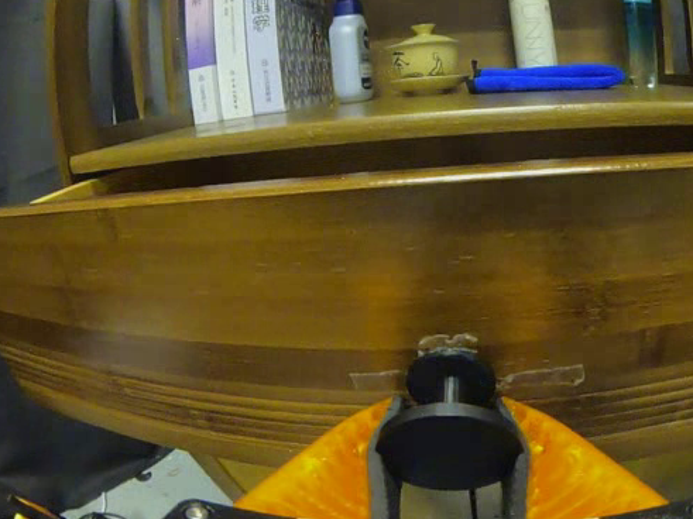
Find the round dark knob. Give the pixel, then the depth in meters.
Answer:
(450,435), 0.108 meters

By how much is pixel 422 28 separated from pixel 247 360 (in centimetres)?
47.0

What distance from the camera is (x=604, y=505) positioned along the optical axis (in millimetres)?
73

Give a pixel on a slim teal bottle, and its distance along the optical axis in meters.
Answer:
[640, 30], 0.405 meters

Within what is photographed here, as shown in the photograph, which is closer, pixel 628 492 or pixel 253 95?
pixel 628 492

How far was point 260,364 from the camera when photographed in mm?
169

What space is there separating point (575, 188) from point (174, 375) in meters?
0.18

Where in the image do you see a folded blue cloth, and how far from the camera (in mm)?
(546,76), 399 mm

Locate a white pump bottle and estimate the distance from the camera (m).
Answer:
(531,11), 0.444 m

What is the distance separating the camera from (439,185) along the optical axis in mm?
121

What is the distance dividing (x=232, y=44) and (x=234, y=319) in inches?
14.41

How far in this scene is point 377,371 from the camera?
0.16 meters

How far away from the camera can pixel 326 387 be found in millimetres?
165

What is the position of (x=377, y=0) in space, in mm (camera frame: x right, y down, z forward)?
(25, -412, 553)

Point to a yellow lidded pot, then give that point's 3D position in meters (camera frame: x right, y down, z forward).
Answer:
(422, 58), at (0.078, -0.259, 0.471)

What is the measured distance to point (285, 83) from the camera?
42.8 cm

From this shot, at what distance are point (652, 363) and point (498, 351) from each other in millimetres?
55

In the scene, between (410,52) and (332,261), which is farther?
(410,52)

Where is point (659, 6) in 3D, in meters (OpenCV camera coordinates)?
(0.370, -0.357, 0.387)

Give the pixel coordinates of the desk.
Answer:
(465,110)

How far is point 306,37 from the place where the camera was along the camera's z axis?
479 millimetres

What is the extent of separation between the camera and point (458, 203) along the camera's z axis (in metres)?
0.12

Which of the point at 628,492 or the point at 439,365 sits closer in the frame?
the point at 628,492
